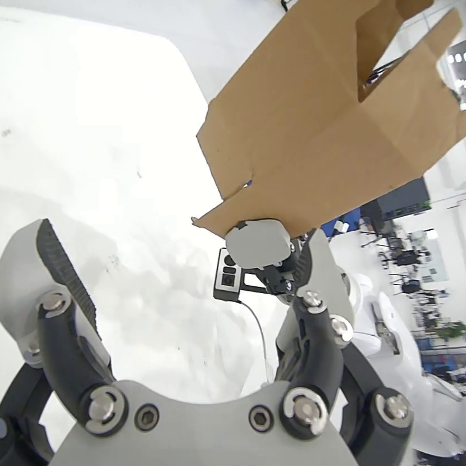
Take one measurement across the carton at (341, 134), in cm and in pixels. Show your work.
Physical span ≈ 12.7 cm
Edge pixels: (261, 42), (391, 191)
Span in pixels = √((391 − 261)² + (191 − 42)²) = 198 px
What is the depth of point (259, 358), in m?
0.476
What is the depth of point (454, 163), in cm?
591.5
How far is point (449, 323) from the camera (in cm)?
602.0
